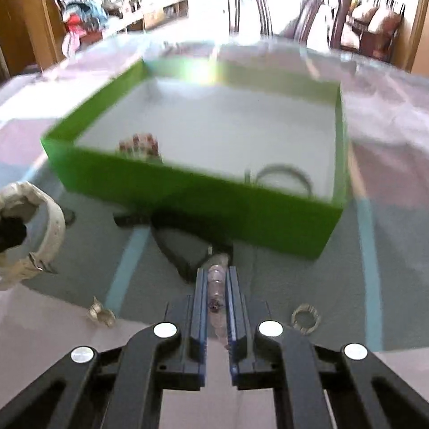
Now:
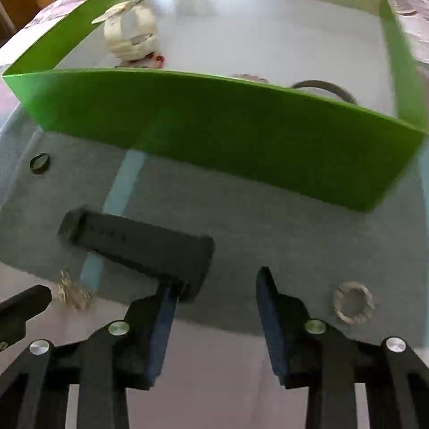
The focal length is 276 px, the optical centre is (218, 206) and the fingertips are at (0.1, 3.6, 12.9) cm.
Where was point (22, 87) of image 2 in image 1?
[53, 153]
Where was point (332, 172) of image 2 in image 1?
[283, 232]
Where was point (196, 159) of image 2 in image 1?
[187, 222]
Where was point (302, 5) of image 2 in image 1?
[272, 98]
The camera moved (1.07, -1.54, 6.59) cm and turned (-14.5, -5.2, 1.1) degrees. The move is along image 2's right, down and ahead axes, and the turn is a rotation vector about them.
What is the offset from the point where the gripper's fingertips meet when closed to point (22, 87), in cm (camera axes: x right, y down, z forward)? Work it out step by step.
Match in image 1: (53, 153)
Lens distortion: too large to triangulate
Depth ≈ 15.1 cm
Right of the camera ≈ -14.5 cm
Down from the camera ≈ -8.9 cm
Offset = (right, down, depth) - fingertips = (-14.5, -8.9, 15.1) - (0.1, 3.6, 12.9) = (-14.6, -12.5, 2.2) cm
Would the fingertips close on that exact spot? no
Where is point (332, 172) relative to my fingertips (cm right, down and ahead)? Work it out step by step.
Match in image 1: (283, 232)
Lens distortion: too large to triangulate
Depth ≈ 12.5 cm
Right of the camera ≈ 5.6 cm
Down from the camera ≈ -1.7 cm
Offset = (right, down, depth) - fingertips = (5.6, -1.7, 12.5) - (0.1, 3.6, 12.9) = (5.5, -5.3, -0.4) cm
Would the fingertips close on that exact spot? no
